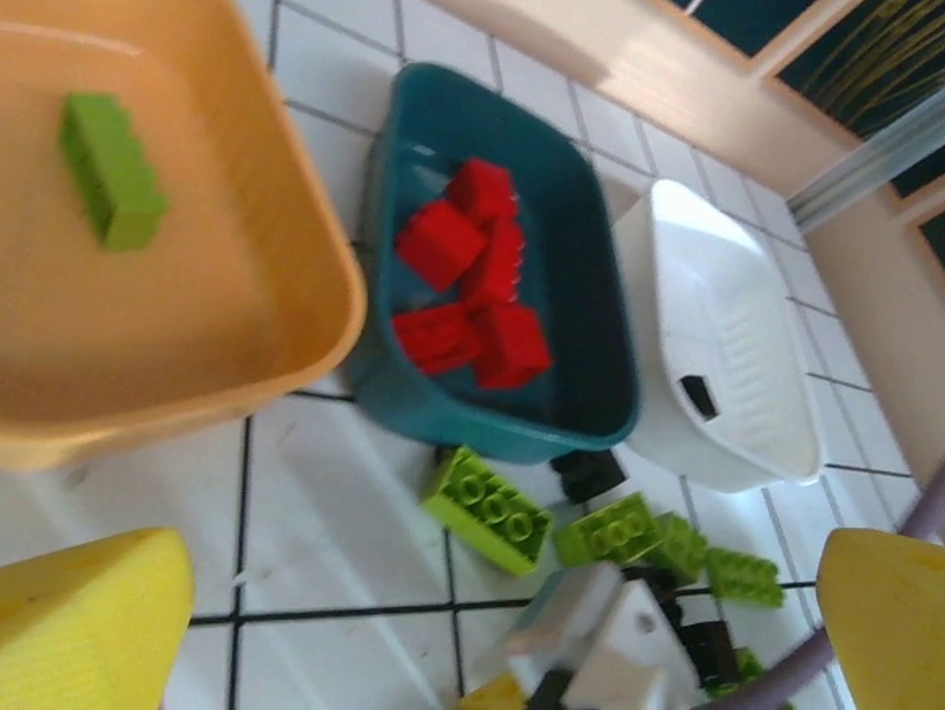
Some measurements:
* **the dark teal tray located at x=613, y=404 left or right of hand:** right
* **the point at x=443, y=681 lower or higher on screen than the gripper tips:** lower
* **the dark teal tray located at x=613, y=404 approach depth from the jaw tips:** 23.5 cm
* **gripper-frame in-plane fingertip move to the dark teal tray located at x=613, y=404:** 6.5 cm to the right; 12.7 cm down
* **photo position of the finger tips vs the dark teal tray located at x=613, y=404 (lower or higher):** lower
